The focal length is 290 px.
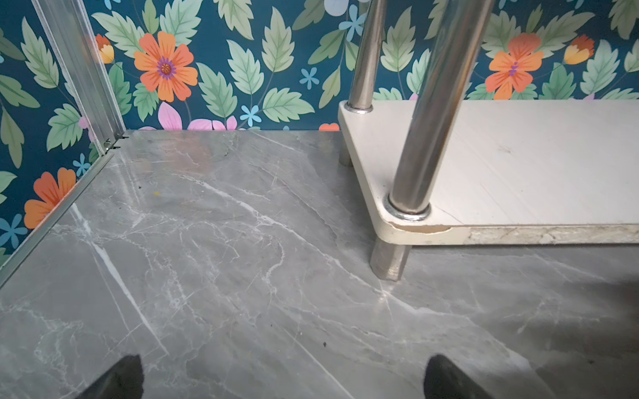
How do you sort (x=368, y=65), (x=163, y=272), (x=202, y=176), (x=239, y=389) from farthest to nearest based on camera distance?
(x=202, y=176), (x=368, y=65), (x=163, y=272), (x=239, y=389)

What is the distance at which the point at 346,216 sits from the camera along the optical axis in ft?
0.96

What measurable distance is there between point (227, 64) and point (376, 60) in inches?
8.80

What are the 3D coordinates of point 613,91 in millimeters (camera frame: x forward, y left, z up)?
(490, -431, 148)

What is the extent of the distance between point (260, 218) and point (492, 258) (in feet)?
0.68

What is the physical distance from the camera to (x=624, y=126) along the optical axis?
32.5 cm

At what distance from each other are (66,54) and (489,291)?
1.765 feet

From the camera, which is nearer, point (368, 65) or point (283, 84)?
point (368, 65)

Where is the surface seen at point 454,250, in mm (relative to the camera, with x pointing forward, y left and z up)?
(269, -116, -42)

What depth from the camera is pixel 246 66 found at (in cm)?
41.0

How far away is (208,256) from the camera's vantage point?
0.24 meters

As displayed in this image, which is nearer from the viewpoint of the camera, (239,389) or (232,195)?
(239,389)

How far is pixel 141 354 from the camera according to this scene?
0.574ft

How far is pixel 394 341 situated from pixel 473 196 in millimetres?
109

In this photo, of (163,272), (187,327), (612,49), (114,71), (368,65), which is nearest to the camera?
(187,327)

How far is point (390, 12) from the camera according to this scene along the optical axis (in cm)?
39.8

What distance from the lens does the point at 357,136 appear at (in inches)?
10.88

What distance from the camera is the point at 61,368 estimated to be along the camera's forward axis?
6.44 inches

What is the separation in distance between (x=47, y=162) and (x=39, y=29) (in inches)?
5.98

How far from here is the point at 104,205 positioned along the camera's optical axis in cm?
27.9

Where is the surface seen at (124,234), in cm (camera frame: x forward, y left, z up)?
(25.2, 18.4, -3.0)

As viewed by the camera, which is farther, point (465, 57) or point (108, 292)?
point (108, 292)

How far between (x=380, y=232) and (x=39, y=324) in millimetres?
248
